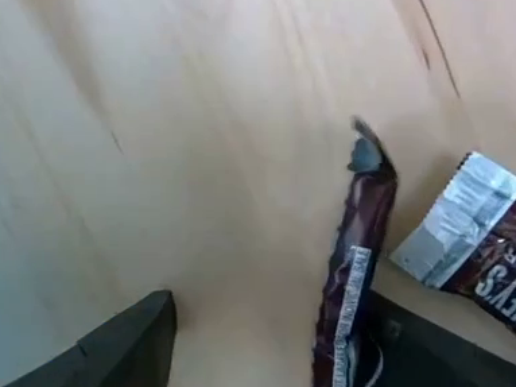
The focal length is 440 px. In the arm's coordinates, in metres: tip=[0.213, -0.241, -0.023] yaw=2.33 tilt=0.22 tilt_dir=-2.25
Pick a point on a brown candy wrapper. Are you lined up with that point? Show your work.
Brown candy wrapper: at (496, 251)
Where the gripper would land: (268, 312)
Offset right in the picture ≈ 0.043 m
Offset up in the picture ≈ 0.019 m
Picture right, in the arm's axes = (cos(yaw), sin(yaw)) = (cos(2.33), sin(2.33)) = (-0.688, 0.725)
Picture up, in the arm's axes = (-sin(yaw), cos(yaw)) = (-0.725, -0.688)
Move = offset right × picture right + offset up × picture up = 0.043 × (-0.688, 0.725) + 0.019 × (-0.725, -0.688) = (-0.043, 0.018) m
Target = tip + move = (0.213, -0.241) + (-0.043, 0.018) = (0.170, -0.223) m
Length of the move = √((-0.043)² + 0.018²) = 0.047 m
Lined up (within 0.02 m)? 0.047 ≥ 0.02, so no
